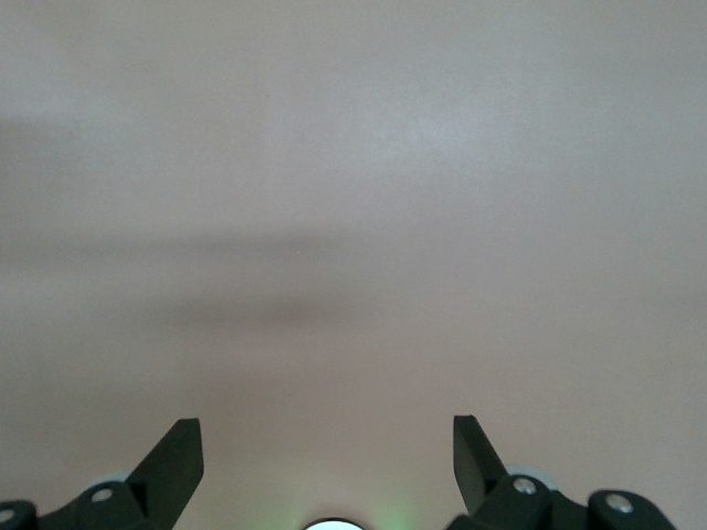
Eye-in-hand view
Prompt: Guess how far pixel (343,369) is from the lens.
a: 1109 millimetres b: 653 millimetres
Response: b

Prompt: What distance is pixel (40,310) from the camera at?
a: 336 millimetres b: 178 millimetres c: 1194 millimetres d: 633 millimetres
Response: d

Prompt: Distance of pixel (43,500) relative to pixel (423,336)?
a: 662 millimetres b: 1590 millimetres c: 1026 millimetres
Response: a

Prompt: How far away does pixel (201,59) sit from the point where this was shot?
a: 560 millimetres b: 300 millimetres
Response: a

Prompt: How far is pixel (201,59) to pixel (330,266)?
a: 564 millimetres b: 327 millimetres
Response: b

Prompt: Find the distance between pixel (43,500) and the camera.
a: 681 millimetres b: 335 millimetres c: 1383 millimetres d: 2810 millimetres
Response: a

